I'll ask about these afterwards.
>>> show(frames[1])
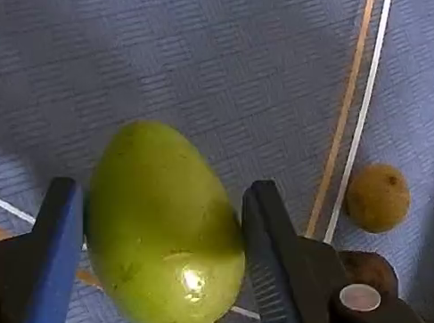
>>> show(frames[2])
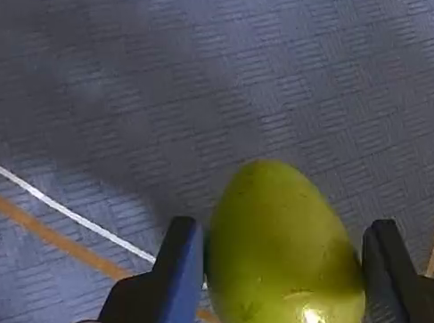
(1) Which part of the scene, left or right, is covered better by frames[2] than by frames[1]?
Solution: left
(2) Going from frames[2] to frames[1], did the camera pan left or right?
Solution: right
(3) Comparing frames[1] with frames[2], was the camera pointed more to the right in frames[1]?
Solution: yes
